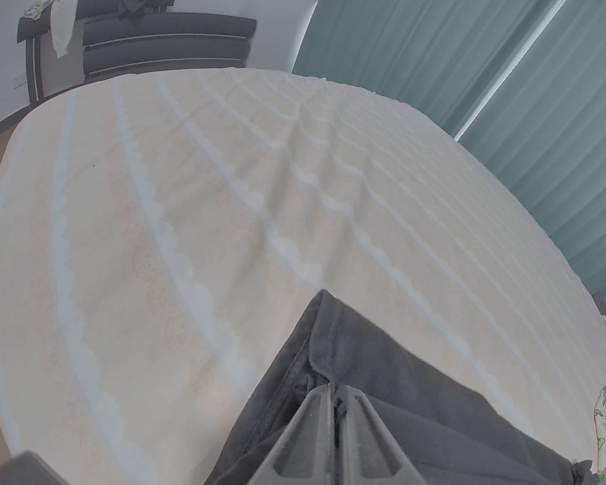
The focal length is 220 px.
The spot at pixel column 226, row 458 and the spot at pixel column 478, row 410: which one is nearer to the camera? Answer: spot at pixel column 226, row 458
dist the spot at pixel column 226, row 458 to the spot at pixel column 173, row 332, in meters? Round it. Digits only. Answer: 0.07
Compared with the spot at pixel column 397, row 266, is the spot at pixel column 347, row 86 closer to the camera? True or false? Answer: False.
Of the spot at pixel column 480, row 138 and the spot at pixel column 173, row 332, which is a longer way from the camera? Answer: spot at pixel column 480, row 138
Need depth of the spot at pixel column 194, row 149 from the camera. (in meters) Round it. Digits only. Answer: 0.23
